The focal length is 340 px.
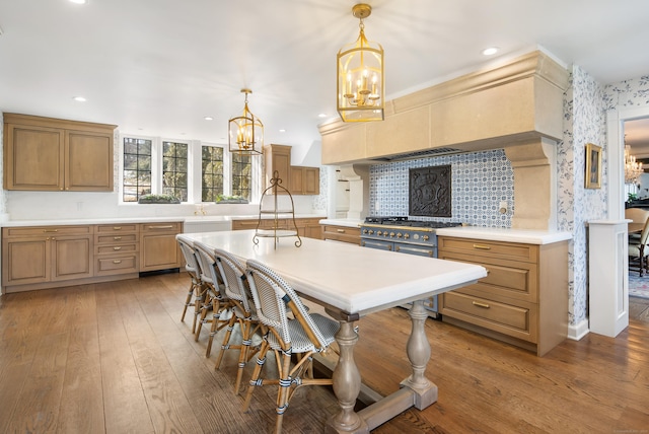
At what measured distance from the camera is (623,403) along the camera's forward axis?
1.92 metres

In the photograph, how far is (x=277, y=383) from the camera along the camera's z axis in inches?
69.9

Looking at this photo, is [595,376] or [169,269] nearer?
[595,376]

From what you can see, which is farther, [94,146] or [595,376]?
[94,146]

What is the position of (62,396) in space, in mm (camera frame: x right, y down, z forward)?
(-1540, 1057, 1976)

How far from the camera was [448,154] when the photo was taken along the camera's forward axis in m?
3.75

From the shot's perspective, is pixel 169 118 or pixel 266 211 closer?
pixel 266 211

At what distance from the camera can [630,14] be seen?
2115mm

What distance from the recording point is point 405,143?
11.8 feet

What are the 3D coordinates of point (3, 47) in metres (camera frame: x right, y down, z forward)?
(-2.45, -1.30, 2.57)

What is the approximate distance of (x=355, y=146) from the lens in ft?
14.0

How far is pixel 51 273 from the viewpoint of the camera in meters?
4.45

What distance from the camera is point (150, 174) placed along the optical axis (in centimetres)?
589

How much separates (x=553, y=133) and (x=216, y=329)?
10.1ft

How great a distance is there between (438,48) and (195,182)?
4.89 metres

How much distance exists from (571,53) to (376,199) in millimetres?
2665

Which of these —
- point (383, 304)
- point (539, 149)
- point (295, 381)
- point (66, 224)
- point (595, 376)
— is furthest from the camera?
point (66, 224)

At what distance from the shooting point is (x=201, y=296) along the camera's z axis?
2898 millimetres

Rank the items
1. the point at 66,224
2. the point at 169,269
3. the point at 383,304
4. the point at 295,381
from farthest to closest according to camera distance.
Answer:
the point at 169,269 → the point at 66,224 → the point at 295,381 → the point at 383,304

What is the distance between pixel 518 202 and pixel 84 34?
3.78m

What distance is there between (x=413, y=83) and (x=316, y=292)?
2.74m

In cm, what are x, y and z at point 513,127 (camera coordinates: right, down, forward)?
(151, -72, 268)

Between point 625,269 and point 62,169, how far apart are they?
672cm
